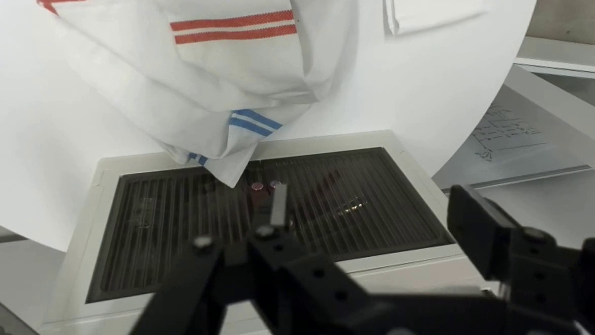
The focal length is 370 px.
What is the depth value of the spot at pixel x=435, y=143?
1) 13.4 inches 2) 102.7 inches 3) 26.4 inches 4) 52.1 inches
3) 26.4 inches
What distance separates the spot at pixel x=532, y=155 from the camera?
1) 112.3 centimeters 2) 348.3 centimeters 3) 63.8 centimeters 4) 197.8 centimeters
1) 112.3 centimeters
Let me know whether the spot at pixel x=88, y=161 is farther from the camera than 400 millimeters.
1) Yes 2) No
1) Yes
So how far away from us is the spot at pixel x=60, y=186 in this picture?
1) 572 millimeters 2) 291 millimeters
1) 572 millimeters
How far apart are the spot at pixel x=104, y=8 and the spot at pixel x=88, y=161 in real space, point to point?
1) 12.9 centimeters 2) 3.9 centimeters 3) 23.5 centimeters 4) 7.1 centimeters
3) 23.5 centimeters
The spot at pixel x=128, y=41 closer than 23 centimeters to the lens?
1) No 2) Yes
1) No
